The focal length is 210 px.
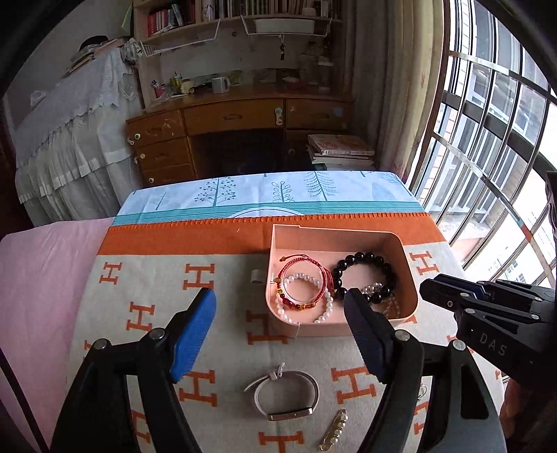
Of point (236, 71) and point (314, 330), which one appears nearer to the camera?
point (314, 330)

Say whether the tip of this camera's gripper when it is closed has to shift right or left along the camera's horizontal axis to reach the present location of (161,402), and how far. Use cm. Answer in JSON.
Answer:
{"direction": "left", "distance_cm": 3.4}

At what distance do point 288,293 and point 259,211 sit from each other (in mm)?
164

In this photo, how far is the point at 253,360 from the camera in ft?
0.680

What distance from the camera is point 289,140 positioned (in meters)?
0.997

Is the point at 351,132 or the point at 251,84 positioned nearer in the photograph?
the point at 351,132

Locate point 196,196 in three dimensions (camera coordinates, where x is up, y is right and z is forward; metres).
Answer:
(0.082, -0.164, 0.408)

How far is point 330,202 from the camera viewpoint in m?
0.386

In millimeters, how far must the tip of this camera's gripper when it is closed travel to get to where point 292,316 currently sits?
125

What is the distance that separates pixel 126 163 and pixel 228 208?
107.5 centimetres

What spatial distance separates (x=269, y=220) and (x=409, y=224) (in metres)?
0.260

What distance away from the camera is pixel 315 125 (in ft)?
3.077

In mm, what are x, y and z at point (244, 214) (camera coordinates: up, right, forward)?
(38, -57, 367)

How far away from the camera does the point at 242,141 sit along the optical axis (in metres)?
1.203

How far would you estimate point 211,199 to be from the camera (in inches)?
15.63

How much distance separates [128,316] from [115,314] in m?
0.029

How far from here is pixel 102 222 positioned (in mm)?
544

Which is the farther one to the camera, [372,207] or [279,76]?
[279,76]

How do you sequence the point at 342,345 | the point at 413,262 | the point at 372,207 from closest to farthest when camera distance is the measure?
the point at 342,345 → the point at 413,262 → the point at 372,207

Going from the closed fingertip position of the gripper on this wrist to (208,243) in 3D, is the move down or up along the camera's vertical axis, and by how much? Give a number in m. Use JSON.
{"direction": "up", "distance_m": 0.024}

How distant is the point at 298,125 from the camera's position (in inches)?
36.90

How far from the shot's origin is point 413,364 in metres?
0.054

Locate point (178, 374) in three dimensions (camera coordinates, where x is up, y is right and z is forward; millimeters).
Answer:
(-51, -37, 62)

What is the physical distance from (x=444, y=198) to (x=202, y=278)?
149.9 cm

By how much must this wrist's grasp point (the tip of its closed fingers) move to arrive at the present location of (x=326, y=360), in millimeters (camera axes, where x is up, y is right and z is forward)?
(-102, 55, 74)

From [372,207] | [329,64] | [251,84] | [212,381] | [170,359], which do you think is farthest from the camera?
[251,84]

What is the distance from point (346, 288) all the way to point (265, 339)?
122mm
